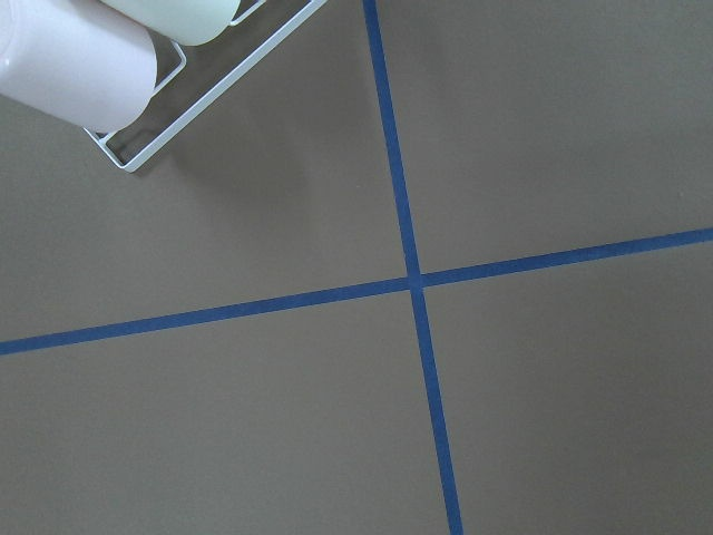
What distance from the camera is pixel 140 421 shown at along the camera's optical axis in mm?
393

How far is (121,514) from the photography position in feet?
1.284

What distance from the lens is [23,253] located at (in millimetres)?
399

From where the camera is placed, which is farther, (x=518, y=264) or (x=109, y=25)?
(x=518, y=264)

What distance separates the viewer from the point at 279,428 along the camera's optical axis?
0.389m

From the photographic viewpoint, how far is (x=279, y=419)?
1.276ft

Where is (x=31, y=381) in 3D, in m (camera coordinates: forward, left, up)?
(0.396, 0.250, -0.085)

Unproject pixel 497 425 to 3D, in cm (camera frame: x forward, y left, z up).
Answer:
(38.3, -10.4, -11.4)

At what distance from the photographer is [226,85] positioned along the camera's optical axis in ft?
1.296

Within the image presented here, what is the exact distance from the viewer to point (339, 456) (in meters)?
0.386

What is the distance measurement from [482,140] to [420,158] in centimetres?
4.8

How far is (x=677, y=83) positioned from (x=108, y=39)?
15.31 inches

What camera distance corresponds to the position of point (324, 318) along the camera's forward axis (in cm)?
39.0

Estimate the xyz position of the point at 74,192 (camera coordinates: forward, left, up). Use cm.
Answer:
(39.9, 21.8, 6.0)

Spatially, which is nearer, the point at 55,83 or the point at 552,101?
the point at 55,83

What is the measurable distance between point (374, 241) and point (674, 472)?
0.277 meters

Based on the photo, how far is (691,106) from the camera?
1.261 feet

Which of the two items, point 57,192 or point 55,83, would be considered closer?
point 55,83

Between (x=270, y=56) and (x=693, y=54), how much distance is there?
319mm

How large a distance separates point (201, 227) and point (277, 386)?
0.133 m

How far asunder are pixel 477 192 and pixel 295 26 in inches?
7.38
